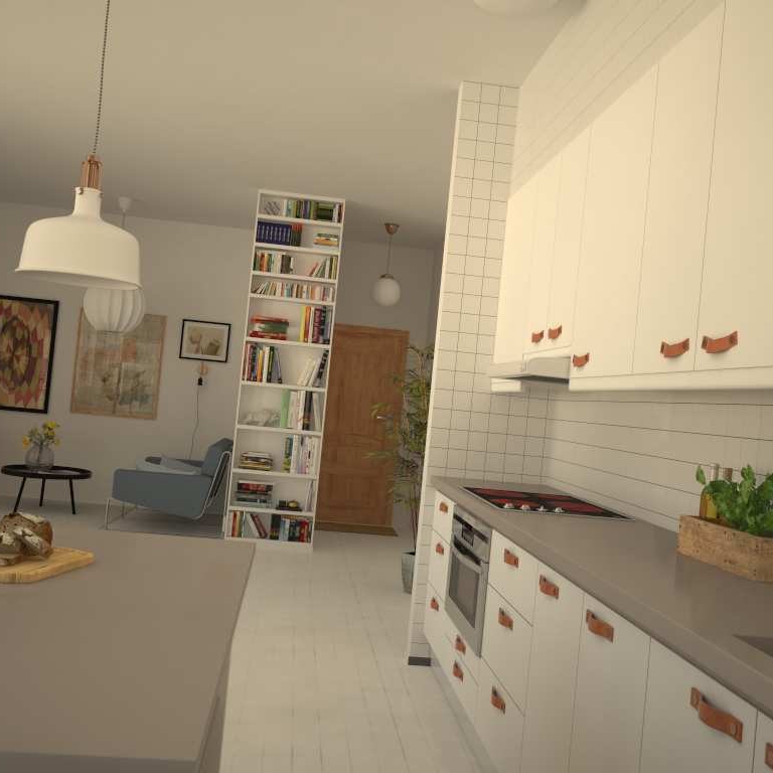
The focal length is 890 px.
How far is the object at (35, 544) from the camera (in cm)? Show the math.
Endpoints: (13, 529), (51, 555)
Physical span ≈ 9.3 cm
Span in pixels = √((51 − 13)² + (555 − 529)²) = 46 px
Distance from the camera = focal length × physical span ÷ span in pixels = 890 × 9.3 ÷ 46 = 179.9 cm
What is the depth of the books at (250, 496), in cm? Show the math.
Endpoints: (234, 496), (271, 497)
Physical span ≈ 30.3 cm
Span in pixels = √((271 − 234)² + (497 − 496)²) = 37 px
Distance from the camera = focal length × physical span ÷ span in pixels = 890 × 30.3 ÷ 37 = 728.8 cm
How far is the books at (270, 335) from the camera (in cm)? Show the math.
Endpoints: (249, 333), (287, 337)
Physical span ≈ 31.4 cm
Span in pixels = √((287 − 249)² + (337 − 333)²) = 38 px
Distance from the camera = focal length × physical span ÷ span in pixels = 890 × 31.4 ÷ 38 = 735.4 cm
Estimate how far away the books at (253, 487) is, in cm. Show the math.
Endpoints: (237, 486), (272, 487)
Physical span ≈ 29.3 cm
Span in pixels = √((272 − 237)² + (487 − 486)²) = 35 px
Distance from the camera = focal length × physical span ÷ span in pixels = 890 × 29.3 ÷ 35 = 745.1 cm
